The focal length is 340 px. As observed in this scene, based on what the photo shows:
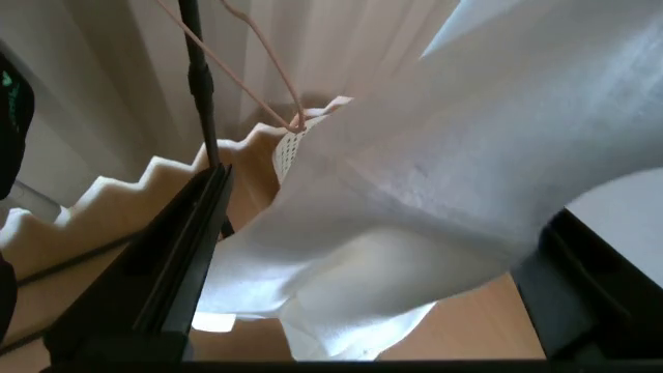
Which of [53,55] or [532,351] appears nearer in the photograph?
[53,55]

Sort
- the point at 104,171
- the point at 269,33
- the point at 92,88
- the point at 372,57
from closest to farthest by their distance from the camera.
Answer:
the point at 92,88 → the point at 269,33 → the point at 104,171 → the point at 372,57

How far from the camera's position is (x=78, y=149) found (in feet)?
3.02

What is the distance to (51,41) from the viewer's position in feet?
2.02

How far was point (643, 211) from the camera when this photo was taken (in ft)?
3.01

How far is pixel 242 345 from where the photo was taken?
107.9 cm

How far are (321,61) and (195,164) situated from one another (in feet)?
1.96

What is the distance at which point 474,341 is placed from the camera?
4.157 ft

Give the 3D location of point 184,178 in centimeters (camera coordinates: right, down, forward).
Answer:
(-52.1, -2.6, 123.8)

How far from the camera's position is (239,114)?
3.785 feet

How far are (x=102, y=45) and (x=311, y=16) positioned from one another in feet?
1.61

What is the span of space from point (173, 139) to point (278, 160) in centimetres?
36.8

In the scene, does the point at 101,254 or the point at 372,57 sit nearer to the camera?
the point at 101,254

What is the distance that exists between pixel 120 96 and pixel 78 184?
1.256 feet

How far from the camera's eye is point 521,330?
133.0 cm

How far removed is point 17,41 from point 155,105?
14.15 inches

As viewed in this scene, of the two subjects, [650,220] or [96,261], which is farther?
[96,261]

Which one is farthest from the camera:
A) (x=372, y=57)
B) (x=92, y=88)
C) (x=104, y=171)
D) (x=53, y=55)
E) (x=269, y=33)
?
(x=372, y=57)

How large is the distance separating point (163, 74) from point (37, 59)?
24.1 cm

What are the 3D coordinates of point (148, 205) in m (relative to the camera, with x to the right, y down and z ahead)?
(-0.620, 0.069, 1.172)

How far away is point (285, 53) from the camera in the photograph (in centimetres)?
98.6

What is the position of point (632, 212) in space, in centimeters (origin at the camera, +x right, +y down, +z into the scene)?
(86.3, 7.7, 94.2)

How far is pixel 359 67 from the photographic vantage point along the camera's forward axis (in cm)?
127.6
